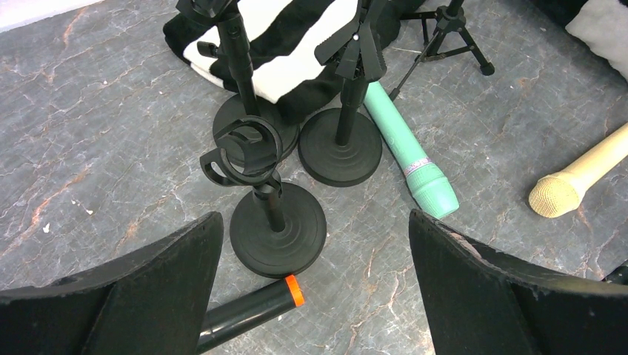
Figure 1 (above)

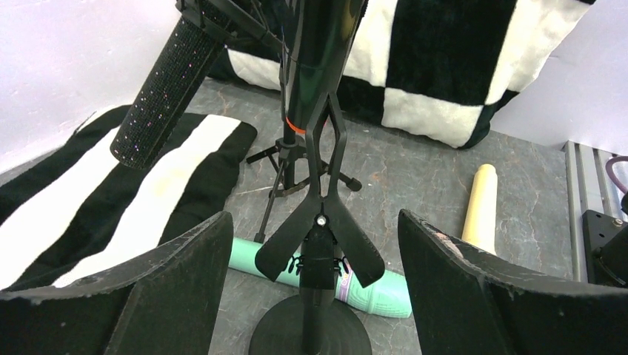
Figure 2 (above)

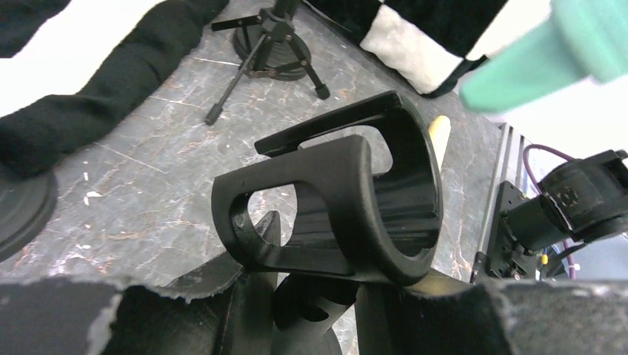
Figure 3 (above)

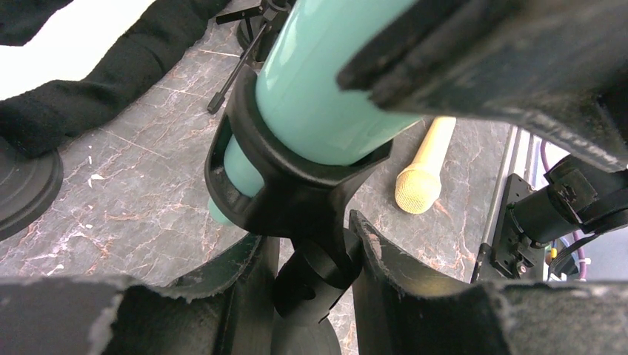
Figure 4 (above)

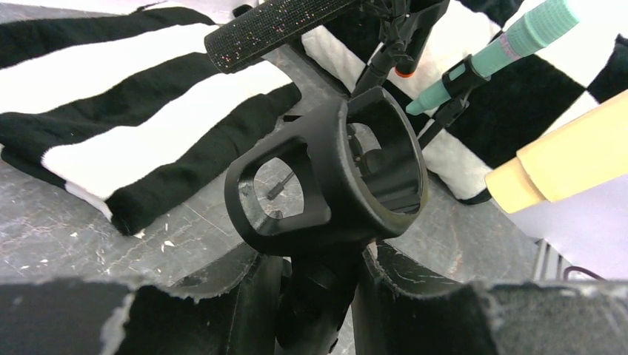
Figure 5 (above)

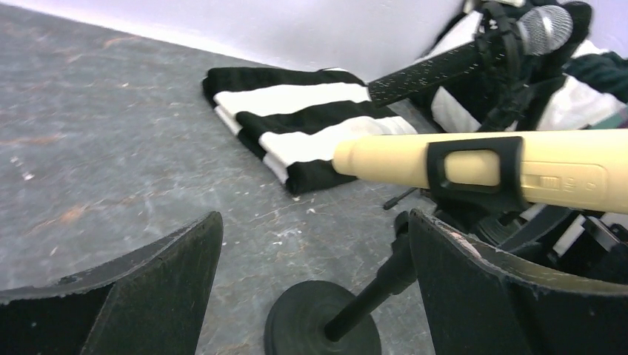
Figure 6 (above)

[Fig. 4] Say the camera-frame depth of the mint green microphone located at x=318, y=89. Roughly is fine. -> 6cm.
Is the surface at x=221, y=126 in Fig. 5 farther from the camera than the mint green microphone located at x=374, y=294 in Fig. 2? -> Yes.
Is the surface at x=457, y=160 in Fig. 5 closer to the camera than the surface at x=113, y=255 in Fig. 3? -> No.
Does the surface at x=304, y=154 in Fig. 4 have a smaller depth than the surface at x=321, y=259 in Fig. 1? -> Yes.
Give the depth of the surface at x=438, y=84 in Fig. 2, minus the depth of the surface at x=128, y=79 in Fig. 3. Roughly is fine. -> 18cm.
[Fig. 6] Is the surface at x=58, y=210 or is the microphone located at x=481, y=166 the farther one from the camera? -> The surface at x=58, y=210.
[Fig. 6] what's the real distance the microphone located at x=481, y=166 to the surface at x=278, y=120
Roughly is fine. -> 36cm.
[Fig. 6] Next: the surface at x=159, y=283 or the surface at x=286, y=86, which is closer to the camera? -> The surface at x=159, y=283.
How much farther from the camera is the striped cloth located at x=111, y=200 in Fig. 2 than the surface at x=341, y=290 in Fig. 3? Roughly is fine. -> 26cm.
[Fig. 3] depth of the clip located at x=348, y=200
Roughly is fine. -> 6cm.
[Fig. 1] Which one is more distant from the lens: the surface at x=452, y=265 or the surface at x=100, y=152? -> The surface at x=100, y=152.
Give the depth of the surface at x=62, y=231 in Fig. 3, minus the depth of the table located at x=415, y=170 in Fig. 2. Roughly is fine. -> -28cm.
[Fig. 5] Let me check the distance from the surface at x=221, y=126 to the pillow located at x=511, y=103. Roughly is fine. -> 42cm.
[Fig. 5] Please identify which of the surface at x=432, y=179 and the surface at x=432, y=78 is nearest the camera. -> The surface at x=432, y=78.
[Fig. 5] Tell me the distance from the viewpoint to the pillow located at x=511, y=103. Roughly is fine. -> 47cm.
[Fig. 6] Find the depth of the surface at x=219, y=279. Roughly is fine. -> 30cm.
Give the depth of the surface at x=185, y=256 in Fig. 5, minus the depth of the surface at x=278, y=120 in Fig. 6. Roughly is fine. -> -20cm.
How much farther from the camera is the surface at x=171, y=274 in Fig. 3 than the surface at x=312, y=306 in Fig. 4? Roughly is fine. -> 12cm.
